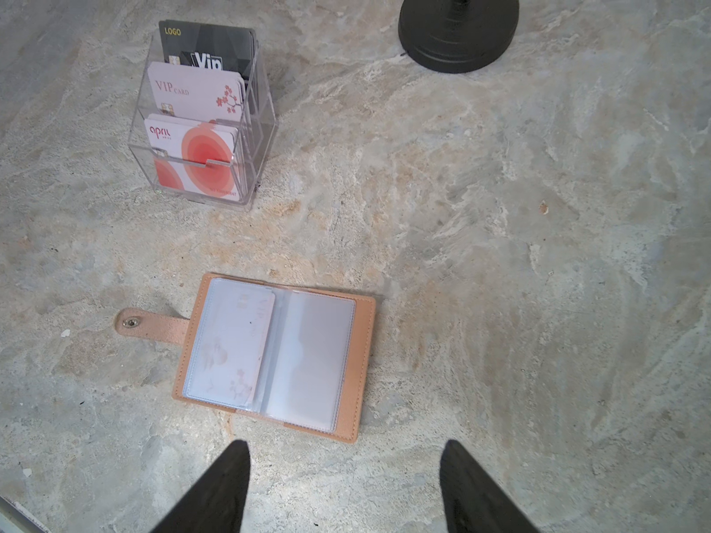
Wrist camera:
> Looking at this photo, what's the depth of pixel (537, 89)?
~0.310 m.
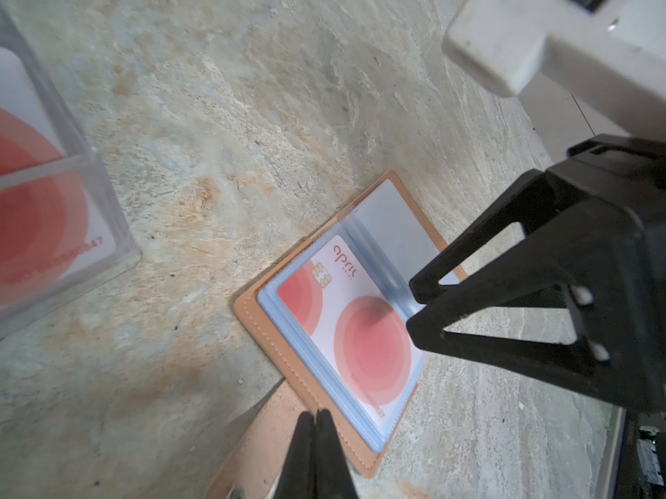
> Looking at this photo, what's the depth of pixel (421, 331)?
~0.131 m.
